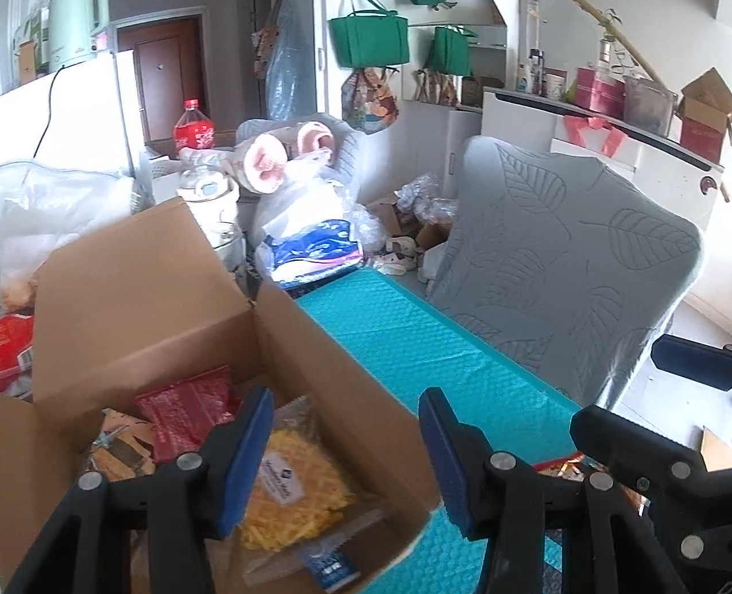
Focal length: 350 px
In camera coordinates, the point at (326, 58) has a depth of 156 centimetres.
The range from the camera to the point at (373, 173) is 217 centimetres.
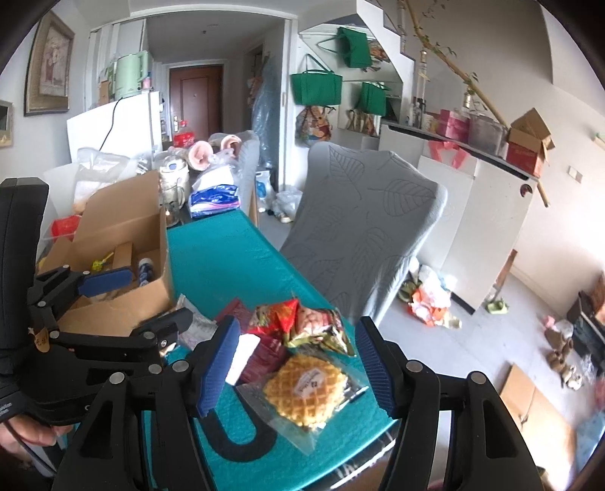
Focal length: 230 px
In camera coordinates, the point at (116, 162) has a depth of 48 centimetres.
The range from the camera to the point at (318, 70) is 150 centimetres.
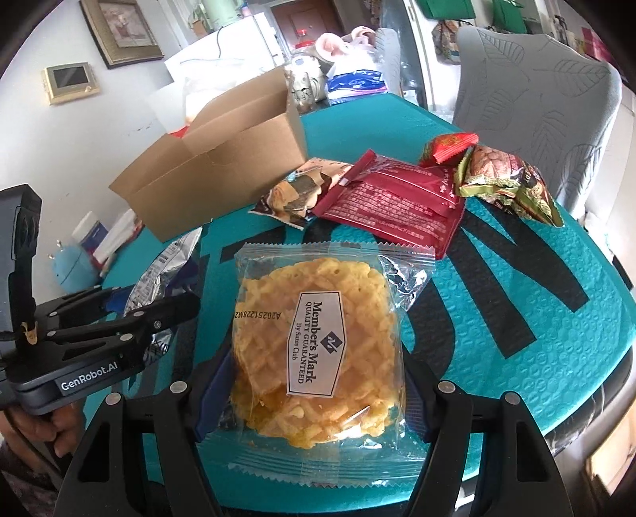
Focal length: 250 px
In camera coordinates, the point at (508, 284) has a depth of 12 centimetres.
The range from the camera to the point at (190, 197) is 25 centimetres.
